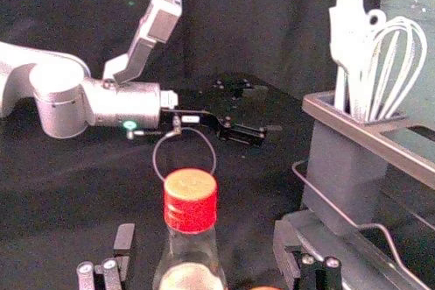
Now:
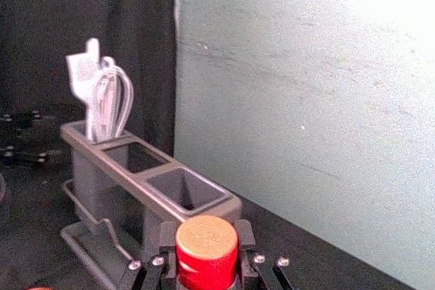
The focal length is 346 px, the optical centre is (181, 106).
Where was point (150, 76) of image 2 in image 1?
hidden
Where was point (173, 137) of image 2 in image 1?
hidden
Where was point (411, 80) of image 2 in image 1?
out of view
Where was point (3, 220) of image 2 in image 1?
hidden
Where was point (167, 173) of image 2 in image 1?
out of view
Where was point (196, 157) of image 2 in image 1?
hidden
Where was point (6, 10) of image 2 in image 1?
out of view
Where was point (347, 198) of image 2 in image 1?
out of view
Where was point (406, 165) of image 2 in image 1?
out of view
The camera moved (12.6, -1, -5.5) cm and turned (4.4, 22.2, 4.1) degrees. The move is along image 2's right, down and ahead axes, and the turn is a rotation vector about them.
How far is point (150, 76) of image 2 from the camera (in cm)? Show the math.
In image 1: hidden, so can't triangulate
Estimated depth: about 104.1 cm
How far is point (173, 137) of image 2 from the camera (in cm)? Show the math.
In image 1: hidden, so can't triangulate
Estimated depth: about 111.9 cm
